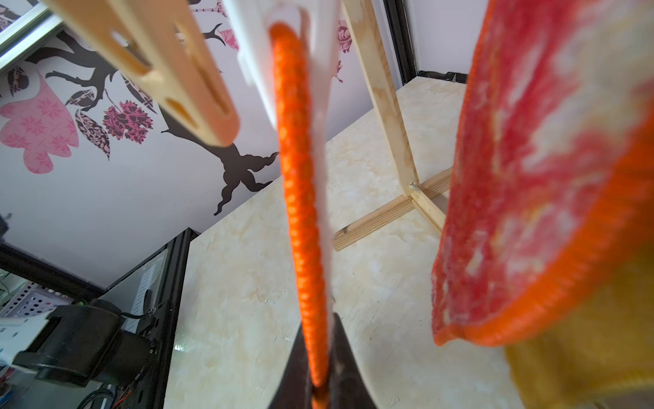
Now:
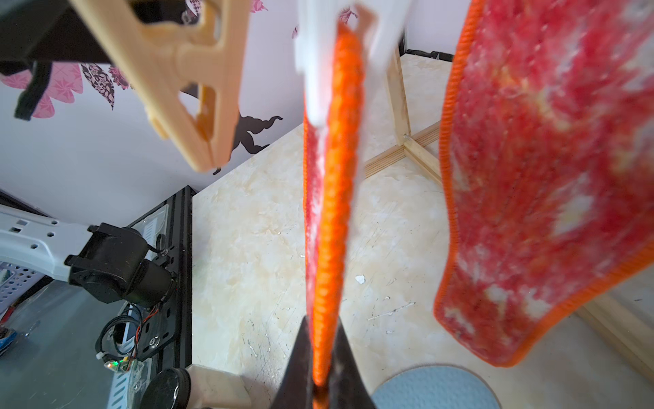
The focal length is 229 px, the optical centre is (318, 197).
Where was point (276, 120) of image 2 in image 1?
[277, 156]
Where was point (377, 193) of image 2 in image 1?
[379, 257]
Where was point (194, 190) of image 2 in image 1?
[194, 234]
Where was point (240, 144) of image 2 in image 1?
[241, 183]
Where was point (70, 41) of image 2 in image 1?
moved
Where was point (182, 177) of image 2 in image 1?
[183, 218]
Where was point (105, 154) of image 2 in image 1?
[104, 203]
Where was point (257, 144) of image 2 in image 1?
[258, 182]
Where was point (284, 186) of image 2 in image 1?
[278, 238]
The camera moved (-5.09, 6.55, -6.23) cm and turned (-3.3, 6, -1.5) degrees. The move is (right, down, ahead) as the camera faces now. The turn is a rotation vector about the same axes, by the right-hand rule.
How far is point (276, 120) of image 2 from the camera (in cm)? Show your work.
Match in image 1: (277, 156)
Lens distortion: small
Corrected for the turn = (277, 156) rotated by (3.3, -6, 1.5) degrees = (252, 140)
Shift in x = 252 - 276 = -24 px
Pixels from centre = 252 - 318 = -66 px
Depth = (focal length × move right - pixels from centre × move ahead) / shift = (229 × (-5.09) - (-66) × (-6.23)) / (-24) = (-1165.61 - 411.18) / (-24) = -1576.79 / (-24) = 65.7 cm
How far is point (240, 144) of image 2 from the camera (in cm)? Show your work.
Match in image 1: (241, 183)
Lens distortion: small
Corrected for the turn = (241, 183) rotated by (3.3, -6, 1.5) degrees = (213, 166)
Shift in x = 213 - 240 = -27 px
Pixels from centre = 213 - 318 = -105 px
Depth = (focal length × move right - pixels from centre × move ahead) / shift = (229 × (-5.09) - (-105) × (-6.23)) / (-27) = (-1165.61 - 654.15) / (-27) = -1819.76 / (-27) = 67.4 cm
